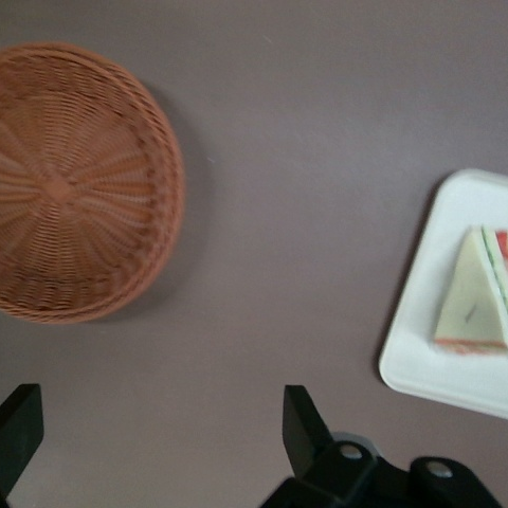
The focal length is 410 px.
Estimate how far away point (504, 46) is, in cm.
42.3
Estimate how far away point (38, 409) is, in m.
0.147
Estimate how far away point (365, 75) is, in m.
0.438
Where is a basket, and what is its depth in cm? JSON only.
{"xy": [51, 175], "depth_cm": 46.8}
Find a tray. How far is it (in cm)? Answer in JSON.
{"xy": [491, 385], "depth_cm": 48.4}
